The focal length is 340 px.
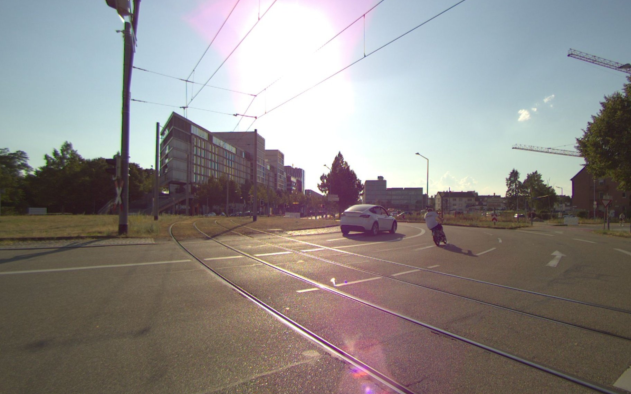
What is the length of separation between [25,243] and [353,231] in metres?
13.8

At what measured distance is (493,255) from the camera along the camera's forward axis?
1036 cm

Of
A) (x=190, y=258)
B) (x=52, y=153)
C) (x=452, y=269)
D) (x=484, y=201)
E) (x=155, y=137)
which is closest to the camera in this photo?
(x=452, y=269)

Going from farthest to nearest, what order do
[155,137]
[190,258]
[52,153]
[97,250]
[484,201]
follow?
[52,153] > [484,201] > [155,137] > [97,250] > [190,258]

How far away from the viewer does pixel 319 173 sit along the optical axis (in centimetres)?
7998

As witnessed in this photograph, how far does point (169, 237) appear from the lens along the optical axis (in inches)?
534

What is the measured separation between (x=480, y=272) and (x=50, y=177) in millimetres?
71293

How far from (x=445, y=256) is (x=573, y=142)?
83.3ft

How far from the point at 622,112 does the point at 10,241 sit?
34.9 metres

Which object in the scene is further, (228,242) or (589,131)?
(589,131)

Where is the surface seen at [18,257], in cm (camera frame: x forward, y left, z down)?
(873, 748, 148)

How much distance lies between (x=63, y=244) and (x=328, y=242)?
8756 mm

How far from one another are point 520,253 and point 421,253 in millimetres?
3557

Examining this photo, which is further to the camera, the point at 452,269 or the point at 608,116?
the point at 608,116

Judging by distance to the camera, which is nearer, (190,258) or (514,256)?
(190,258)

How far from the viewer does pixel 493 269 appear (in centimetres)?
817

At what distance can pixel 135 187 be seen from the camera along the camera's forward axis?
69.1 m

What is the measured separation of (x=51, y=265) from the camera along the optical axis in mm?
7709

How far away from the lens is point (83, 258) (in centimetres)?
852

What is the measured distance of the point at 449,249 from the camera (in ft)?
38.1

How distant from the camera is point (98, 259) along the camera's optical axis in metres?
8.48

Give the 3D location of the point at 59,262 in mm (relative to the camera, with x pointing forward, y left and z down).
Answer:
(8114, 6011, 1481)

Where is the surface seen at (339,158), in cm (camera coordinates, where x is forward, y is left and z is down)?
(7963, -564, -874)
